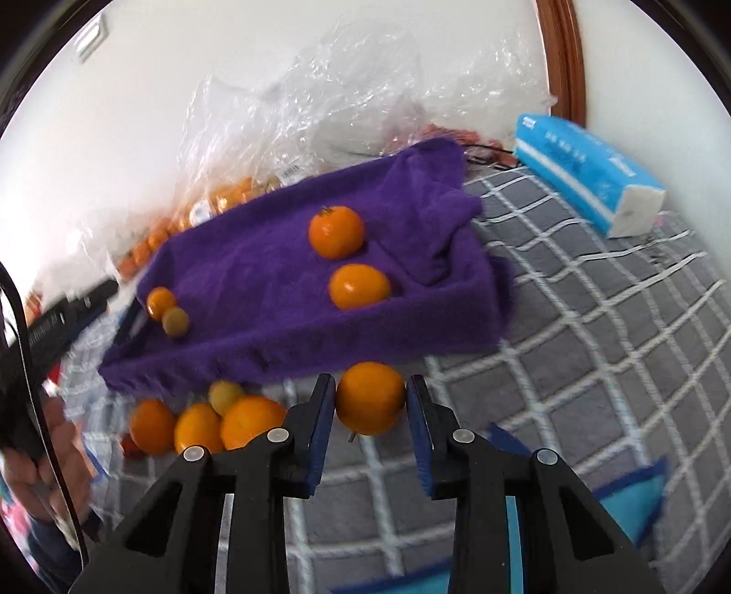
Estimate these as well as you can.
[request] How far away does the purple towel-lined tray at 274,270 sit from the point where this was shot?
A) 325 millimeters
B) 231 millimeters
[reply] B) 231 millimeters
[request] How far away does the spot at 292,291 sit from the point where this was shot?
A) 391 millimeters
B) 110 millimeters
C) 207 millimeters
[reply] C) 207 millimeters
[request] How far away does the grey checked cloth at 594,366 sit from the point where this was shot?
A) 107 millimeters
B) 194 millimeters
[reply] A) 107 millimeters
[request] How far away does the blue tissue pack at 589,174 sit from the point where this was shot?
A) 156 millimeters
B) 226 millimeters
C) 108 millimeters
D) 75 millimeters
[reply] A) 156 millimeters
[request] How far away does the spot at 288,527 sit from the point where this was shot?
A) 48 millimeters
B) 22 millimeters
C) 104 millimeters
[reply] C) 104 millimeters
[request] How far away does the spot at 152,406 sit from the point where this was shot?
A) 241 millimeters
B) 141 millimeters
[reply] B) 141 millimeters
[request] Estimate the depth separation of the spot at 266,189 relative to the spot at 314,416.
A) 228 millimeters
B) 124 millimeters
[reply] A) 228 millimeters
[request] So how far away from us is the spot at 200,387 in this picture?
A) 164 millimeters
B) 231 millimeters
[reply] A) 164 millimeters
